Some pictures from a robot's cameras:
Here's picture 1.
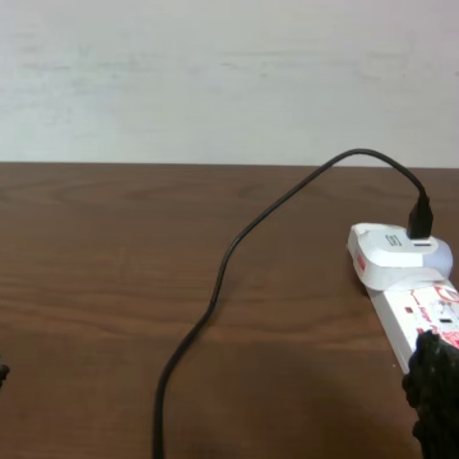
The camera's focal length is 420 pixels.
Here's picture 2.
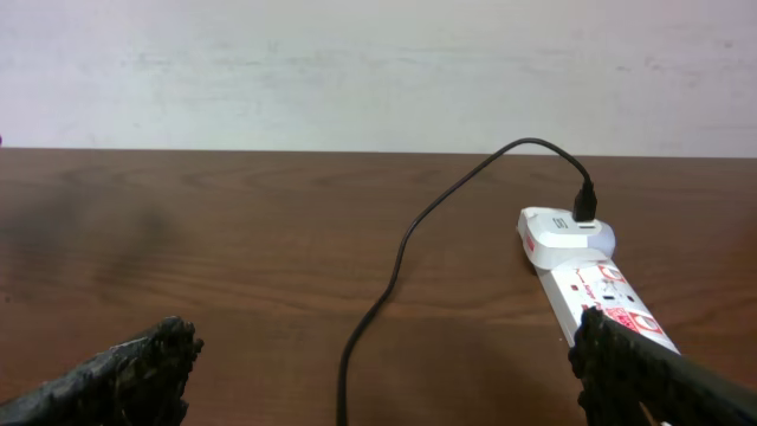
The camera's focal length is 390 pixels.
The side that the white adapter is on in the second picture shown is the right.
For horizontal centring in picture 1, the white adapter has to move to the left.
